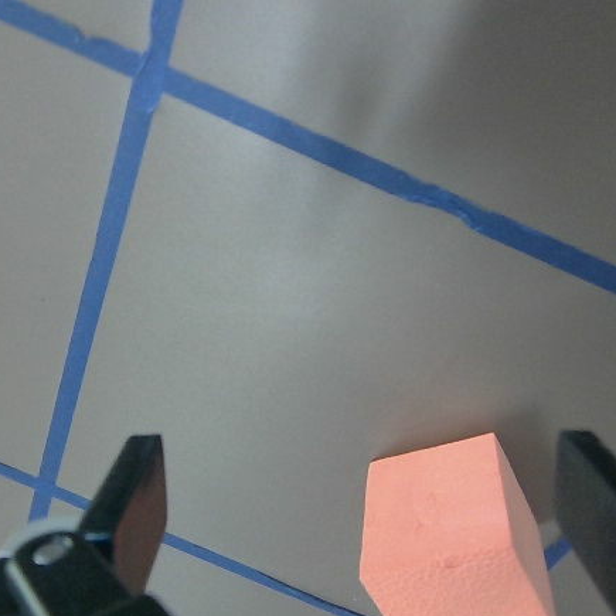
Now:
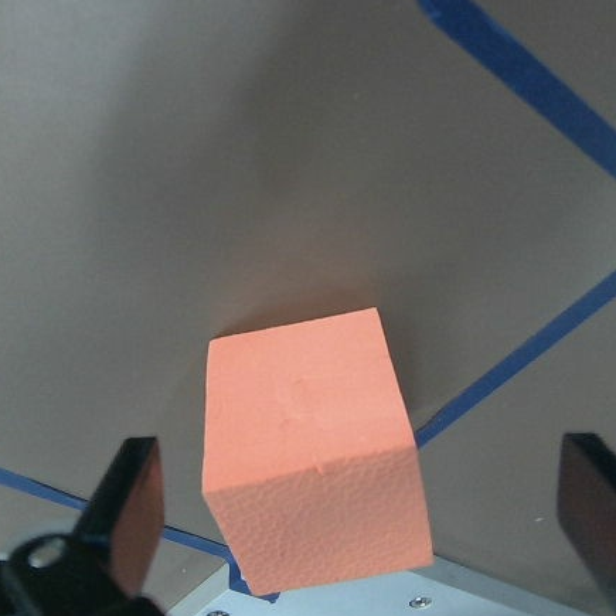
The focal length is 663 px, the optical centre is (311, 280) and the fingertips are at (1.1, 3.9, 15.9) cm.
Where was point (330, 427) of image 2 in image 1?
[450, 530]
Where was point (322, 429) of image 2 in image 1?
[445, 532]
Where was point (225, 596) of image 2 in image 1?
out of view
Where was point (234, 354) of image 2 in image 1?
[386, 473]
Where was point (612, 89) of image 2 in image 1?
out of view
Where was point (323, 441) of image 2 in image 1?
[445, 541]
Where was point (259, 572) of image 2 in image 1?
out of view
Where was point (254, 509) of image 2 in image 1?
[399, 593]
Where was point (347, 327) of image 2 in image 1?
[469, 450]
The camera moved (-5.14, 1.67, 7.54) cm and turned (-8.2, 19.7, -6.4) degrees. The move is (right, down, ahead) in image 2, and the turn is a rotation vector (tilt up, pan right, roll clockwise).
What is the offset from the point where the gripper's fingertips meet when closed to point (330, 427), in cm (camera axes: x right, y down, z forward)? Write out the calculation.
In image 1: (450, 530)
Lens distortion: small
Without the rotation = (450, 530) rotated by (8.2, -19.7, 6.4) degrees = (196, 425)
Shift in x = 196 − 330 = -134 px
Pixels from centre = 196 − 311 = -115 px
Depth = (focal length × move right − pixels from centre × move ahead) / shift = (663 × (-5.14) − (-115) × 7.54) / (-134) = (-3407.82 − (-867.1)) / (-134) = -2540.72 / (-134) = 19.0 cm
Right of the camera = (x − centre x) × depth / focal length = (330 − 311) × 19.0 / 663 = 0.5 cm
Down from the camera = (y − centre y) × depth / focal length = (427 − 280) × 19.0 / 663 = 4.2 cm
Offset = (right, down, depth) − fingertips = (0.5, 4.2, 19.0) − (1.1, 3.9, 15.9) = (-0.6, 0.3, 3.1) cm
Is that point where the fingertips would close? no
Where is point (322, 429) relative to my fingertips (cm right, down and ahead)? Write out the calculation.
In image 1: (445, 532)
Lens distortion: small
Without the rotation = (445, 532) rotated by (8.2, -19.7, 6.4) degrees = (191, 427)
Shift in x = 191 − 322 = -131 px
Pixels from centre = 191 − 311 = -120 px
Depth = (focal length × move right − pixels from centre × move ahead) / shift = (663 × (-5.14) − (-120) × 7.54) / (-131) = (-3407.82 − (-904.8)) / (-131) = -2503.02 / (-131) = 19.1 cm
Right of the camera = (x − centre x) × depth / focal length = (322 − 311) × 19.1 / 663 = 0.3 cm
Down from the camera = (y − centre y) × depth / focal length = (429 − 280) × 19.1 / 663 = 4.3 cm
Offset = (right, down, depth) − fingertips = (0.3, 4.3, 19.1) − (1.1, 3.9, 15.9) = (-0.8, 0.4, 3.2) cm
Is that point where the fingertips would close? no
